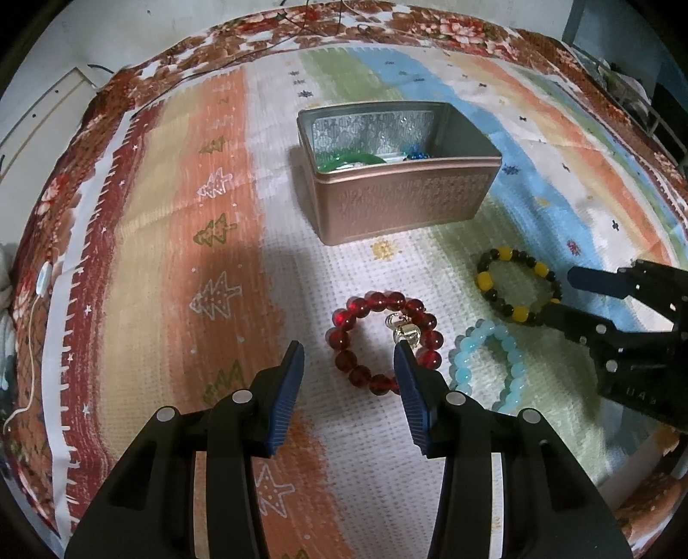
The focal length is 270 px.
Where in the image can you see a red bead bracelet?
(344,338)

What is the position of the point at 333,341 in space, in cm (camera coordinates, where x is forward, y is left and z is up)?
(16.2, 0.9, -3.6)

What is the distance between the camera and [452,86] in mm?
336

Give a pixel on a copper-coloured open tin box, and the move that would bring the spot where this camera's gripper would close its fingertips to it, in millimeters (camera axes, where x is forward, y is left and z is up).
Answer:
(404, 202), offset (43, -39, 91)

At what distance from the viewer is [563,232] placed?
0.197 m

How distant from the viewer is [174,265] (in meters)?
0.191

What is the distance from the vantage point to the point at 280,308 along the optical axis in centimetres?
17.4

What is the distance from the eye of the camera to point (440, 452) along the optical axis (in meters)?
0.063

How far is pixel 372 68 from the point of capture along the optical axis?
0.357 m

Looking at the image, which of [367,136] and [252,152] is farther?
[252,152]

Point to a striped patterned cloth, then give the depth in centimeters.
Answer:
(172, 258), 19.5 centimeters

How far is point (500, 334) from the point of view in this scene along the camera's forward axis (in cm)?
16.8

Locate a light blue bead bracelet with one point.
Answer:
(462, 361)

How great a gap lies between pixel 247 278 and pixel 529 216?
267mm

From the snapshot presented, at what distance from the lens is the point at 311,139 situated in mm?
203

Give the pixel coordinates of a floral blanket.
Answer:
(65,215)

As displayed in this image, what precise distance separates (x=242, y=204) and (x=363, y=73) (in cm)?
33.6

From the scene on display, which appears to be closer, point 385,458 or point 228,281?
point 385,458

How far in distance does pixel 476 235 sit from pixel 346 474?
0.208 m

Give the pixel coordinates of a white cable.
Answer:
(30,333)

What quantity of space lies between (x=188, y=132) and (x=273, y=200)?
0.224 meters

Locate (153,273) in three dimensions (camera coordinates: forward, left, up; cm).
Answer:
(18.8, 17.3, 0.9)

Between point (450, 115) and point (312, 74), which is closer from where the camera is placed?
point (450, 115)
